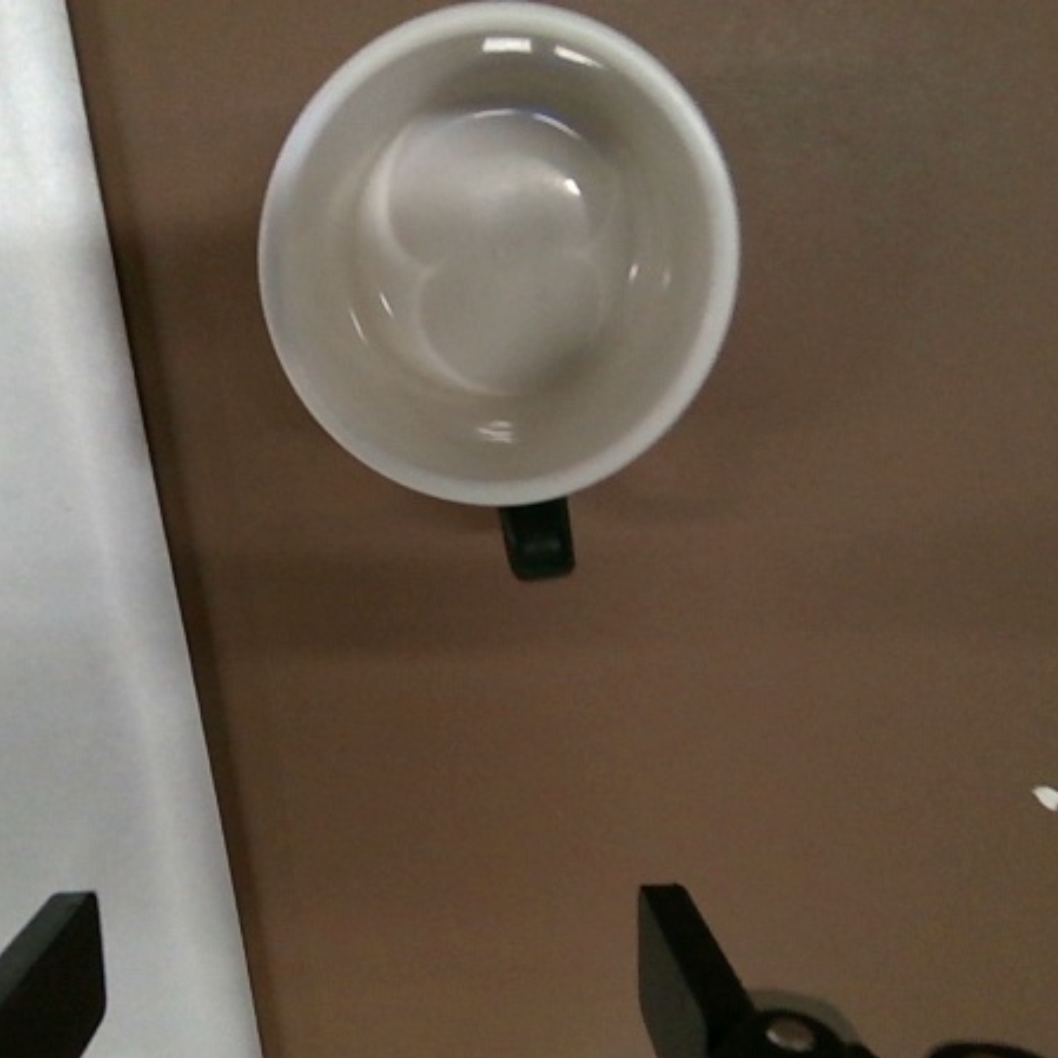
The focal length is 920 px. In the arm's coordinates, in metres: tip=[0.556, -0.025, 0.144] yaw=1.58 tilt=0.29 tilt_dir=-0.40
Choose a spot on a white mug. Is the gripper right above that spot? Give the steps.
White mug: at (498, 248)
Where the gripper would land: (447, 580)
Error right in the picture ≈ 0.016 m
Error up in the picture ≈ 0.104 m
Picture right, in the arm's axes = (cos(yaw), sin(yaw)) = (cos(1.58), sin(1.58)) = (-0.009, 1.000)
Picture up, in the arm's axes = (-sin(yaw), cos(yaw)) = (-1.000, -0.009)
Move = error right × picture right + error up × picture up = 0.016 × (-0.009, 1.000) + 0.104 × (-1.000, -0.009) = (-0.104, 0.015) m
New position = tip + move = (0.556, -0.025) + (-0.104, 0.015) = (0.452, -0.010) m
Distance to move = √((-0.104)² + 0.015²) = 0.105 m
Lined up (within 0.02 m)? 0.105 ≥ 0.02, so no
